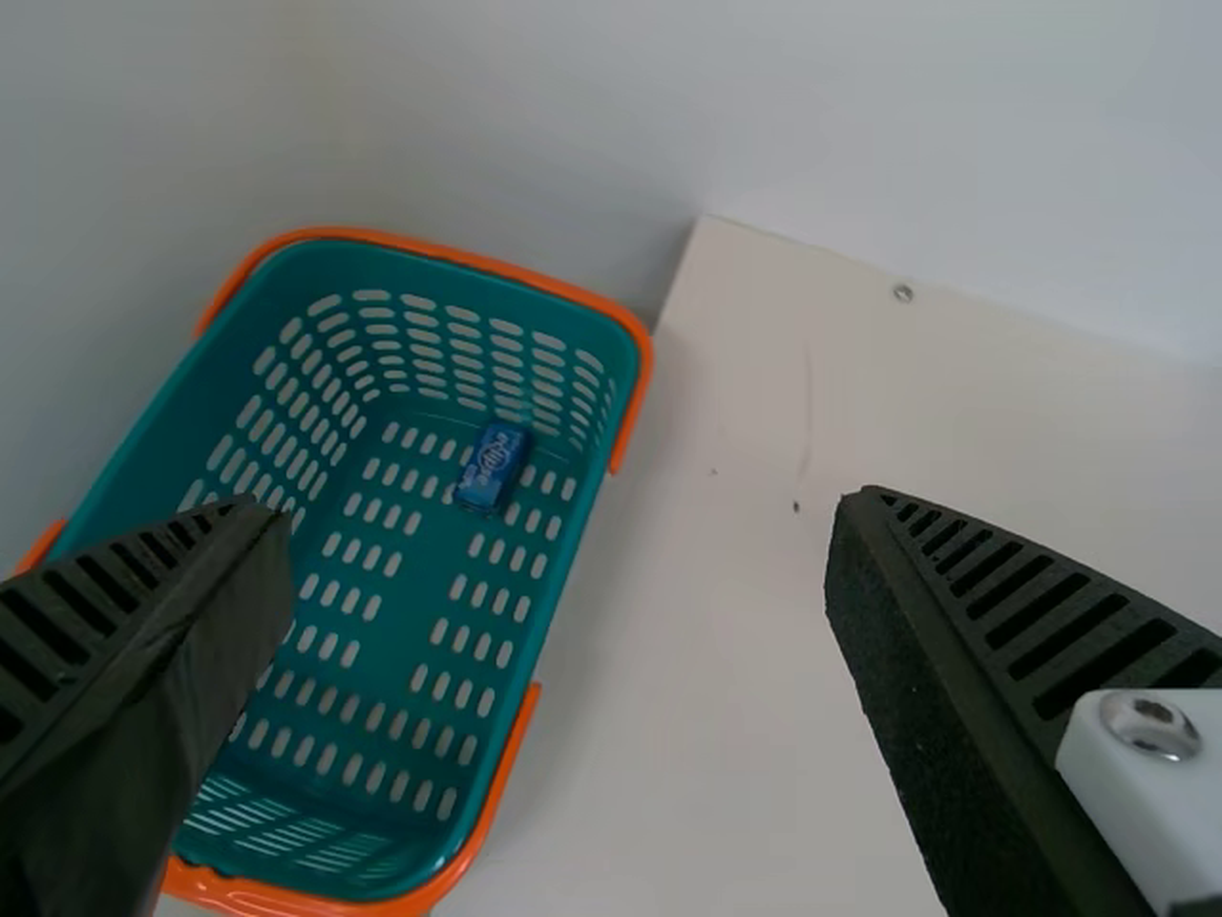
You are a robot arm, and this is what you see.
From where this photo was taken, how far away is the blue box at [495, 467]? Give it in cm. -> 62 cm
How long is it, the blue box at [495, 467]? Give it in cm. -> 8 cm
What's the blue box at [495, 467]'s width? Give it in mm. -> 41 mm
